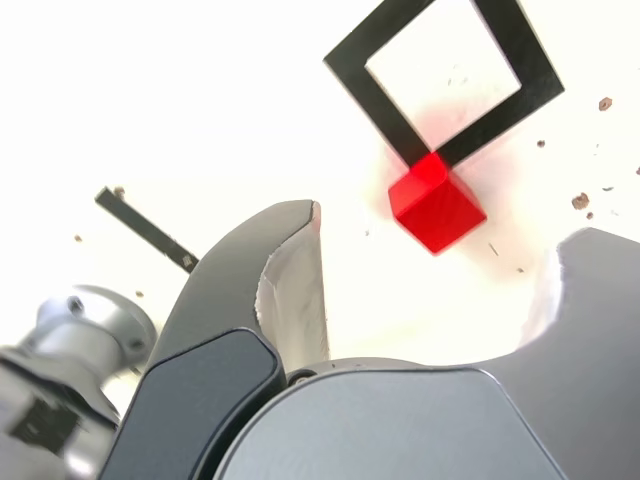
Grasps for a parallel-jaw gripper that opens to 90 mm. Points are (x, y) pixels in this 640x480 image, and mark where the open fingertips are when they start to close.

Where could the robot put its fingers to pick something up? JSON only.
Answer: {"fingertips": [[396, 228], [471, 159]]}

